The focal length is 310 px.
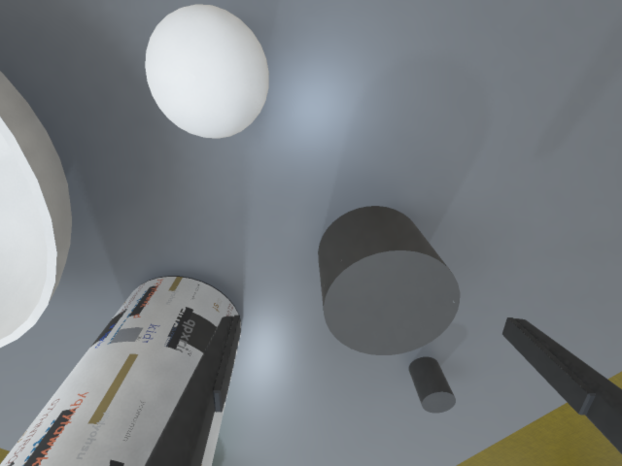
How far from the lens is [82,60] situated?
0.116 metres

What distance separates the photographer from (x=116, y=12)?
109 millimetres

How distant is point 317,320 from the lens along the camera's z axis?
0.180 meters

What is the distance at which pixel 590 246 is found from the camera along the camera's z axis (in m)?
0.164

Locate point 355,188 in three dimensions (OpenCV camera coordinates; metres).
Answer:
(0.019, -0.020, 0.145)

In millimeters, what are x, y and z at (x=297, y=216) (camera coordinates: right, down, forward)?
(-7, -8, 150)

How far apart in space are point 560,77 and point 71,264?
24.0cm

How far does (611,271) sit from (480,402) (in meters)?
0.113

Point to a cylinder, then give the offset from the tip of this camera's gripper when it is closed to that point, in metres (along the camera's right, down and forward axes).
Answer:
(384, 282), offset (0.003, -0.017, -0.007)

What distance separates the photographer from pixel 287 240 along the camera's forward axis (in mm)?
156

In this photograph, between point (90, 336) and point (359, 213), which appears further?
point (90, 336)

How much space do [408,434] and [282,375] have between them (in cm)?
11.1

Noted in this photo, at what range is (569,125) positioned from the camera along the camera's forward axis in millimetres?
136

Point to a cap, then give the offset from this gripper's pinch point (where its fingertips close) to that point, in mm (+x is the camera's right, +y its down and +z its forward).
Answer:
(431, 385), offset (43, 50, 54)

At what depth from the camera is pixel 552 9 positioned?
4.61 inches

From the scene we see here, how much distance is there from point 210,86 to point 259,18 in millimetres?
46

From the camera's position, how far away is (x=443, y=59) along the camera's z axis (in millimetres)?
122

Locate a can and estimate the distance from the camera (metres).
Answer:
[129,381], 0.103 metres

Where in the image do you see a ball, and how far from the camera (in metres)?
(207, 71), 0.085 metres

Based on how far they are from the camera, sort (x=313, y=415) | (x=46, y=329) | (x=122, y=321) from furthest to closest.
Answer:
(x=313, y=415) → (x=46, y=329) → (x=122, y=321)

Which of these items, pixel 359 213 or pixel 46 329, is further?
pixel 46 329
